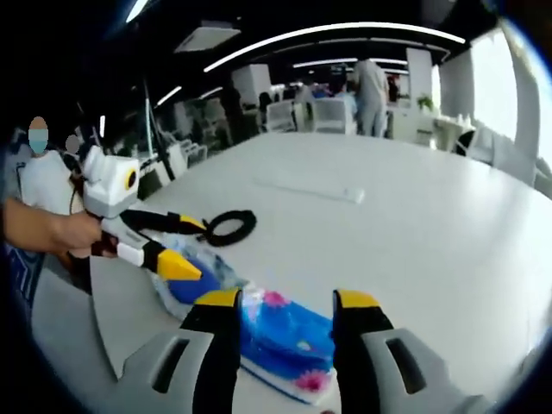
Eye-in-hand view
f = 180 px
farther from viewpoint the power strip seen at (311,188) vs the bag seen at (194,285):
the power strip
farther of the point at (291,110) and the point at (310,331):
the point at (291,110)
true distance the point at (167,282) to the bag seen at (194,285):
0.07 m
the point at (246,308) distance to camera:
0.18 m
